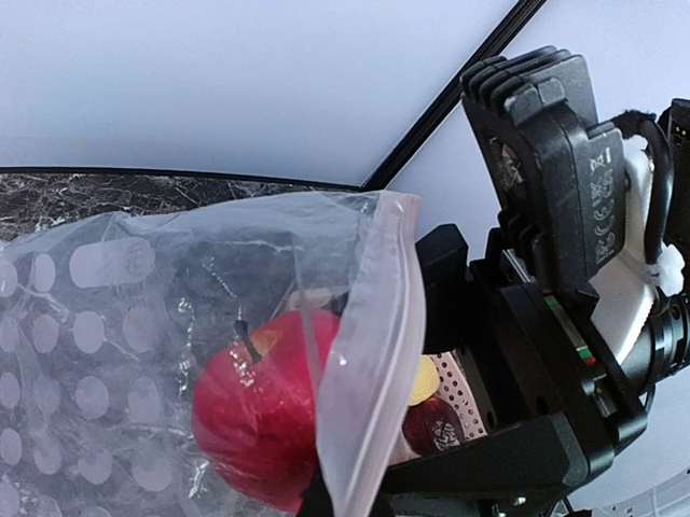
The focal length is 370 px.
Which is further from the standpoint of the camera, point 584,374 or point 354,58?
point 354,58

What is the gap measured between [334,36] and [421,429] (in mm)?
556

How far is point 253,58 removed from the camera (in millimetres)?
457

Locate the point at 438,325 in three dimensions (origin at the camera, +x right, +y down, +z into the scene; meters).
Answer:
(0.046, 0.030, 0.162)

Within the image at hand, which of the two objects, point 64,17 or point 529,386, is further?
point 64,17

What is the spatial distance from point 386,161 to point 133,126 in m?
0.538

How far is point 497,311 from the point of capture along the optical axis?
121 millimetres

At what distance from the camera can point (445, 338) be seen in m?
0.167

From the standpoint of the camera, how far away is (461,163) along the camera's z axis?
701 mm

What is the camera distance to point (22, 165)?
0.377 m

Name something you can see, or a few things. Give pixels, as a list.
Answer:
- red ball (259, 408)
- whitish-pink zipper (377, 335)

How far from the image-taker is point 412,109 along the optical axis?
2.302 feet

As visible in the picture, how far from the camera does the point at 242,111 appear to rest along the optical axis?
0.525m

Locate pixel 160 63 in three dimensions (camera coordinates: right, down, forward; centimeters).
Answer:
(-22.6, -25.3, 39.2)

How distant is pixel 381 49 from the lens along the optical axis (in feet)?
1.765

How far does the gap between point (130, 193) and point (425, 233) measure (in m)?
0.570

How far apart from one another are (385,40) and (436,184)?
32.5 centimetres

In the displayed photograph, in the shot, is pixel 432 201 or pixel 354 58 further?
pixel 432 201
